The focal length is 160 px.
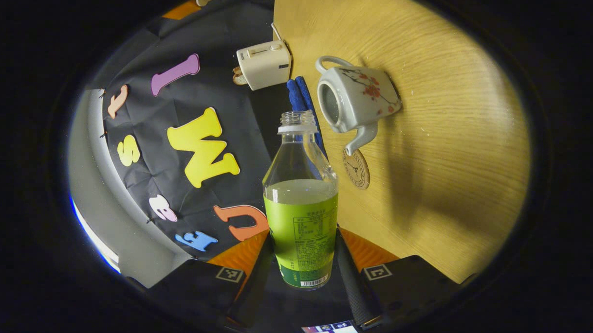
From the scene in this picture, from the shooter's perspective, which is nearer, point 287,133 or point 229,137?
point 287,133

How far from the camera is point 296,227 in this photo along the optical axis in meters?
0.097

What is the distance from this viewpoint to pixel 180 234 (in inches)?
31.10

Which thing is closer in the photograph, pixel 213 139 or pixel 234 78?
pixel 234 78

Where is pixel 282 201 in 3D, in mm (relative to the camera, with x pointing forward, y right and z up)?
(97, -9, -26)

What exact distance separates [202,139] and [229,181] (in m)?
0.252

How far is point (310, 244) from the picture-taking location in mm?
99

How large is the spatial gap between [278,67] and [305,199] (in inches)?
17.16

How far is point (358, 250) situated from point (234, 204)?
2.364 feet

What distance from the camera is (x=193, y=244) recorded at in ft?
2.713

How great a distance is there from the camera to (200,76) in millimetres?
483

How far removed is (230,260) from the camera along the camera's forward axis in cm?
8.1

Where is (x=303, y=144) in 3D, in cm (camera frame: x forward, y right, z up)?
(10.4, 0.4, 1.7)

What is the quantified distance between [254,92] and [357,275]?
67.3 centimetres

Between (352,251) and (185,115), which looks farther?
(185,115)

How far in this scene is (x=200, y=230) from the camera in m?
0.779

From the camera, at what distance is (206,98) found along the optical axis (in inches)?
21.09
